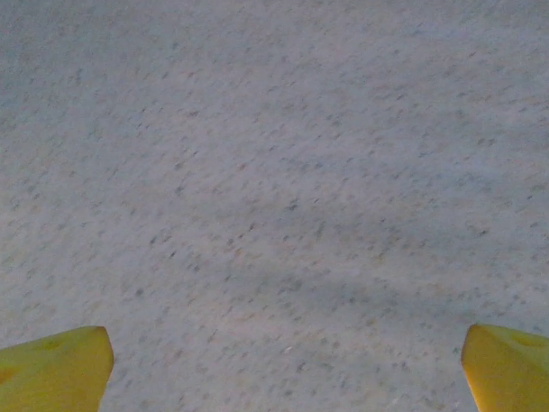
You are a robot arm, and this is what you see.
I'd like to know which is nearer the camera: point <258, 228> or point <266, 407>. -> point <266, 407>
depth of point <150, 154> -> about 9.6 inches
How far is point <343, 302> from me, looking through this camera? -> about 7.5 inches
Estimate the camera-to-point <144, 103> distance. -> about 10.4 inches
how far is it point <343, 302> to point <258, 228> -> about 2.6 inches
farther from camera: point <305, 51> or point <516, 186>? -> point <305, 51>
